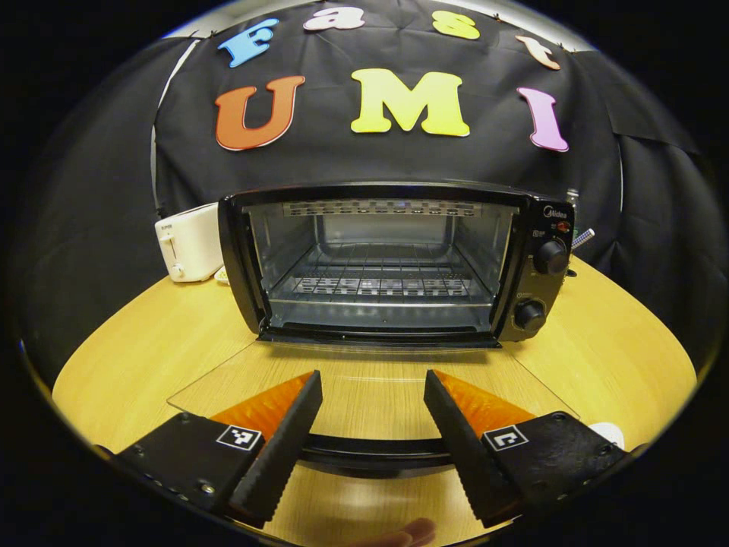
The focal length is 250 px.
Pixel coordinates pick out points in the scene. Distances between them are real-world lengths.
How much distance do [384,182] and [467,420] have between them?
0.182 m

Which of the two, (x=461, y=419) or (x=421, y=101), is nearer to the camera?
(x=461, y=419)

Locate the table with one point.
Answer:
(145, 349)

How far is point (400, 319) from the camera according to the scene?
26.0 cm

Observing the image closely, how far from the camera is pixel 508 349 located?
0.231 meters

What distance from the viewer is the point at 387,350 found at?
0.831 feet

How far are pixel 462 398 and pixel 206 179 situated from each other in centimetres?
84.6

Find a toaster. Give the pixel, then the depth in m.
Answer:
(189, 241), 0.384 m

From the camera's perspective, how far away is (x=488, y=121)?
0.499m

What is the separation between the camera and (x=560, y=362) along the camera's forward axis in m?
0.193

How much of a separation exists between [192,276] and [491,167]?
807 mm

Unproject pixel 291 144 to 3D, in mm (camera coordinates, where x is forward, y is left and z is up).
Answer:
(565, 208, 406)

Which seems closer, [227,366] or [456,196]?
[456,196]

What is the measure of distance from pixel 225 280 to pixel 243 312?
8.83 inches

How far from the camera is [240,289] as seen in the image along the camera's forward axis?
0.224 meters

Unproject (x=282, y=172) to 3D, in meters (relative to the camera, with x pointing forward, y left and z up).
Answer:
(0.596, 0.230, 0.321)

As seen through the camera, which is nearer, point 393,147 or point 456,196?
point 456,196

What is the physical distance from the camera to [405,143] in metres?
0.559

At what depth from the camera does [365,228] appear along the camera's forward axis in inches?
17.71
